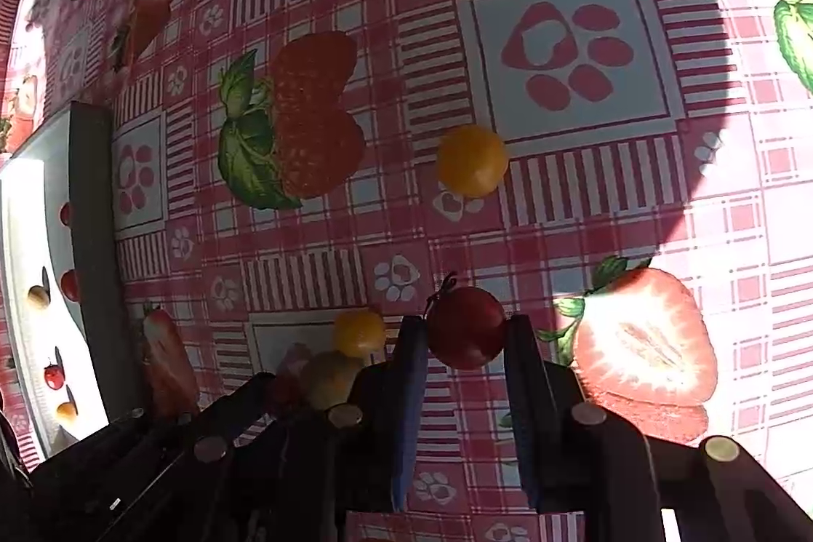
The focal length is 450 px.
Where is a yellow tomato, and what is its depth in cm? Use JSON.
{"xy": [472, 156], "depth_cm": 14.6}
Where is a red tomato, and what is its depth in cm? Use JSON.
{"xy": [467, 320], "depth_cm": 11.1}
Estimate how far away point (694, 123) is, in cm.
14.1
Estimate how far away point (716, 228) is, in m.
0.139
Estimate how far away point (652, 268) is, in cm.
14.5
